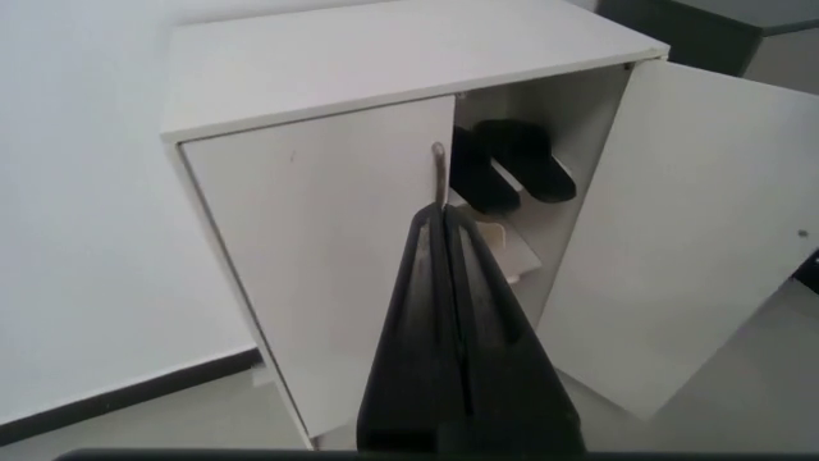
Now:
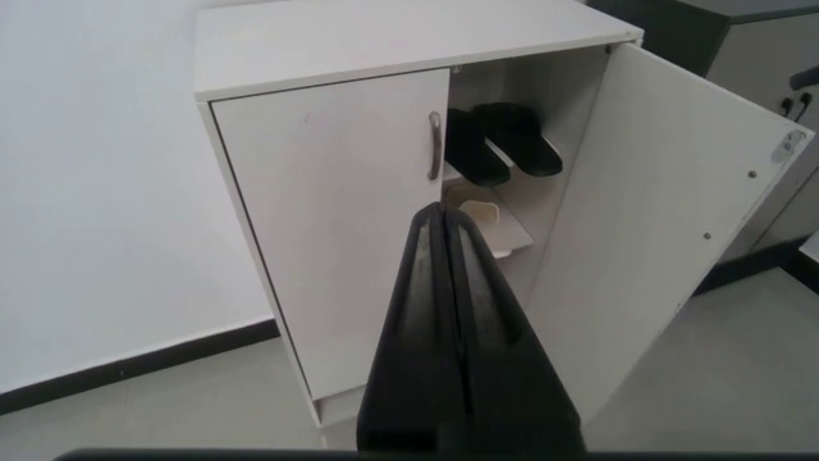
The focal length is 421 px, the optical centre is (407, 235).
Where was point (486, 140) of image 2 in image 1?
[492, 160]
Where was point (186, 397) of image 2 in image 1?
[175, 430]
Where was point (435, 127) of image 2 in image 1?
[439, 156]
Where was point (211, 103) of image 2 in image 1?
[181, 144]
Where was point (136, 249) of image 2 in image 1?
[117, 279]
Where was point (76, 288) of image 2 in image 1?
[53, 322]
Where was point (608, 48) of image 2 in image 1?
[629, 64]
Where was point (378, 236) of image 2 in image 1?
[377, 274]
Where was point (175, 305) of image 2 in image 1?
[163, 335]
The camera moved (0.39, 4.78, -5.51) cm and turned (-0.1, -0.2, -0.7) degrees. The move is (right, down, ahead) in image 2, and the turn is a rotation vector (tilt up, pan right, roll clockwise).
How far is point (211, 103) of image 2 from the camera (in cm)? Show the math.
In image 1: (181, 144)
Lens distortion: small
Corrected for the turn = (181, 144) rotated by (0.1, 0.2, 0.7) degrees = (184, 141)
Disparity in y = 141 - 103 = 38 px
Pixels from centre = 141 - 235 = -94 px
Depth = (focal length * move down - pixels from centre * move ahead) / disparity = (421 * 4.78 - (-94) * (-5.51)) / 38 = (2012.38 - 517.94) / 38 = 1494.44 / 38 = 39.3 cm
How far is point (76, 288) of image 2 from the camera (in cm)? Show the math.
In image 1: (53, 322)
Lens distortion: small
Corrected for the turn = (53, 322) rotated by (0.1, 0.2, 0.7) degrees = (55, 317)
Disparity in y = 317 - 288 = 29 px
Pixels from centre = 317 - 235 = 82 px
Depth = (focal length * move down - pixels from centre * move ahead) / disparity = (421 * 4.78 - 82 * (-5.51)) / 29 = (2012.38 - (-451.82)) / 29 = 2464.2 / 29 = 85.0 cm
